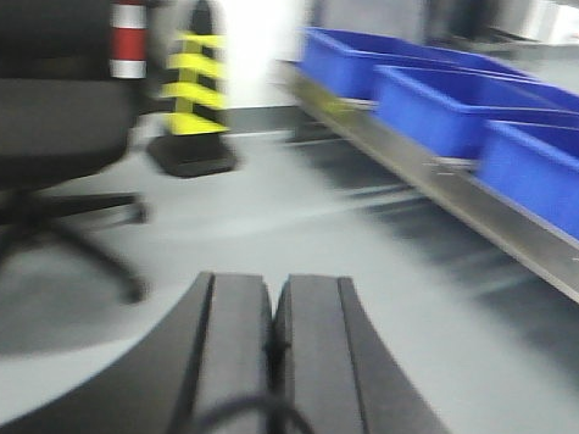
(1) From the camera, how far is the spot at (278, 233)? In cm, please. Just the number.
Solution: 191.7
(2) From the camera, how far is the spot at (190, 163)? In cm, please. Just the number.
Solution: 221.0
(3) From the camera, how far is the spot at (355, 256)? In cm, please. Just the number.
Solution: 188.3
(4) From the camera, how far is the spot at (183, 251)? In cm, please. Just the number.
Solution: 175.6
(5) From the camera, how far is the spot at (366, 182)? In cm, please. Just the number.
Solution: 235.8
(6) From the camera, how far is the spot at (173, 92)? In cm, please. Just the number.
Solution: 210.5
